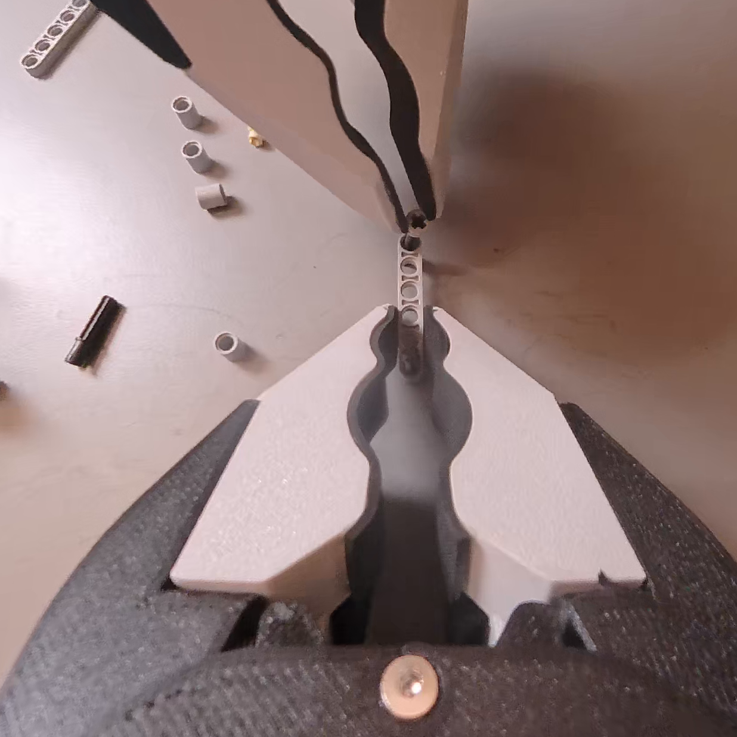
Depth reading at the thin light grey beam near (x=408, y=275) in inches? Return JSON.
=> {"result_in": 5.9}
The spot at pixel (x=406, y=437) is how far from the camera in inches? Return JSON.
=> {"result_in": 5.7}
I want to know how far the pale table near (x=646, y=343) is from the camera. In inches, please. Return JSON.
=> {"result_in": 5.7}
